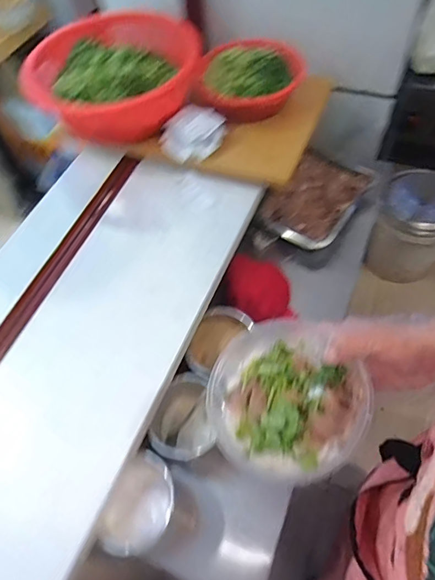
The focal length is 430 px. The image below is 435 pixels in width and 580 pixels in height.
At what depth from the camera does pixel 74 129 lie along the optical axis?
791mm

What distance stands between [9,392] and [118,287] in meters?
0.236

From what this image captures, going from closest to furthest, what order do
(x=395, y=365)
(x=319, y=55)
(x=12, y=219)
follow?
(x=395, y=365) < (x=319, y=55) < (x=12, y=219)

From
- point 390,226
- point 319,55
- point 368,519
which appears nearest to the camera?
point 368,519

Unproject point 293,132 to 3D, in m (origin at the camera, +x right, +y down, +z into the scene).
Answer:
(0.146, -0.300, 0.824)

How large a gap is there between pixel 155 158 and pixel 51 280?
28.7 cm

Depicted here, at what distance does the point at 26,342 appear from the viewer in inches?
28.16

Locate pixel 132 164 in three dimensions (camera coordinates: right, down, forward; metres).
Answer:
(-0.152, -0.227, 0.777)

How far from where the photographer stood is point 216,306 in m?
0.702

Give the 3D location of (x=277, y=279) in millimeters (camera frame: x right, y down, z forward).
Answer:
(107, -18, 768)

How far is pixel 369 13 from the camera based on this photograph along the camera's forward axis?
79.4cm

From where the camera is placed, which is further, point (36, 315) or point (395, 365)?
point (36, 315)

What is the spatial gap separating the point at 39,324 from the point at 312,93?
0.661 m

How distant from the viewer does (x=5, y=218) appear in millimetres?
1696

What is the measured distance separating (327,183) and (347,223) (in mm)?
132

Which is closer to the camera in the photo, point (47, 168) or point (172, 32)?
point (172, 32)

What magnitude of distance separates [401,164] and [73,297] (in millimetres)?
1493

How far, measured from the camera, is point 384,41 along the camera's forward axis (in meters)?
0.844

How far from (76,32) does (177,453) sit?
835mm

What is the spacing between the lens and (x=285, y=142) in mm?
818

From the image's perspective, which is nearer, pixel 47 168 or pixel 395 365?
pixel 395 365

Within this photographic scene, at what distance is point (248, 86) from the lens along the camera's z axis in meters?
0.776

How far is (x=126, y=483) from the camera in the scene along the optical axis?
598 millimetres
